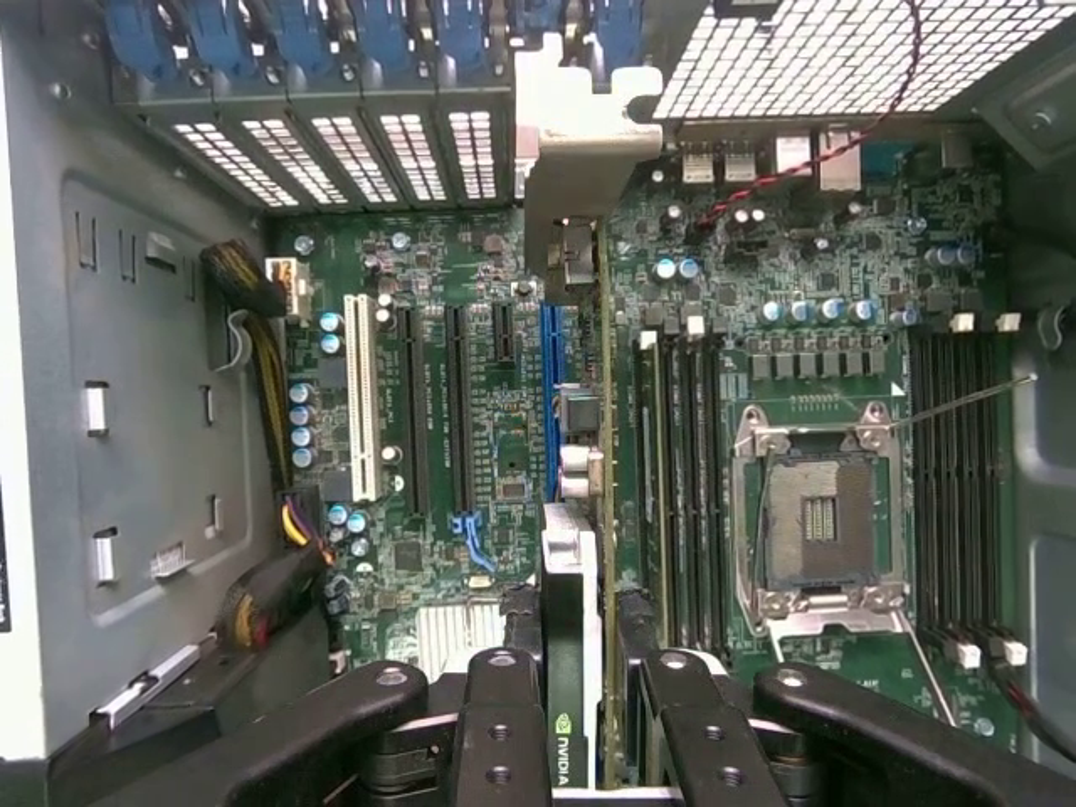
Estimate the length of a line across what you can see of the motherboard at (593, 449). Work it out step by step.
True size ~ 31.5 cm
Edges: (293, 452), (1009, 446)
Apparent size = sqrt((1009 - 293)**2 + (452 - 446)**2) = 716 px
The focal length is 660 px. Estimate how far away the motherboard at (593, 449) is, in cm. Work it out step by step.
Depth = focal length * true size / apparent size = 660 * 31.5 / 716 = 29.0 cm
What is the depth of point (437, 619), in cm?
28.5
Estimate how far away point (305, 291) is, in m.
0.271
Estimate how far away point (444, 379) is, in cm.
28.6
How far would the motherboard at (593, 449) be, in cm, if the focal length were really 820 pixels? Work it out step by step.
Depth = focal length * true size / apparent size = 820 * 31.5 / 716 = 36.1 cm
